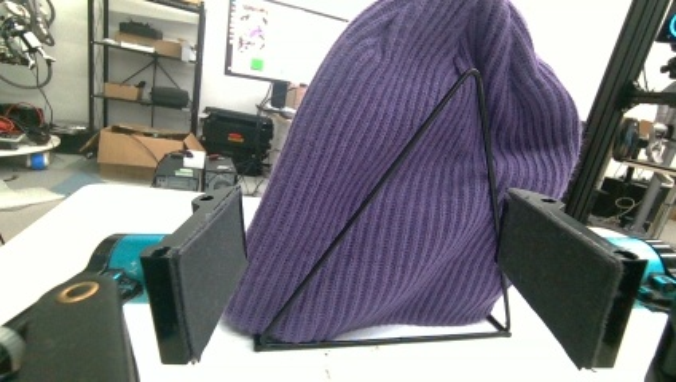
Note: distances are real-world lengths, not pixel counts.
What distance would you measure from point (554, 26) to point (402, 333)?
398.1 cm

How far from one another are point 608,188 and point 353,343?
419.5 cm

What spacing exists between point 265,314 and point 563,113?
0.223 m

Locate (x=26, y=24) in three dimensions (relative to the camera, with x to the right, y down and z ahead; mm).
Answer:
(-1956, -1041, 2167)

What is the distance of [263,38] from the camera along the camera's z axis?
162.9 centimetres

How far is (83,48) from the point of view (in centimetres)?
264.0

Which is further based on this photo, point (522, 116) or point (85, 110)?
point (85, 110)

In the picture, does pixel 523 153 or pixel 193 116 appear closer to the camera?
pixel 523 153

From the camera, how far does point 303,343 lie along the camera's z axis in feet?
0.694

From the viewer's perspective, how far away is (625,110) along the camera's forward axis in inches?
51.58

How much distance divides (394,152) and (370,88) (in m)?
0.040

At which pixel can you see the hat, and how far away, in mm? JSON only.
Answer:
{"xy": [415, 167], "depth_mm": 219}

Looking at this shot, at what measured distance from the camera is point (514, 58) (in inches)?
8.13

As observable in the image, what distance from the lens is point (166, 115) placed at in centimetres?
293.9

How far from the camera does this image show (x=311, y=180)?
7.62 inches

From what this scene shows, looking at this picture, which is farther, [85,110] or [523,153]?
[85,110]

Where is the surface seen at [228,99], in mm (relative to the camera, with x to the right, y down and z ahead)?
(-943, -788, 3013)

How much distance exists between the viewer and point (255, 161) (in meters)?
2.843
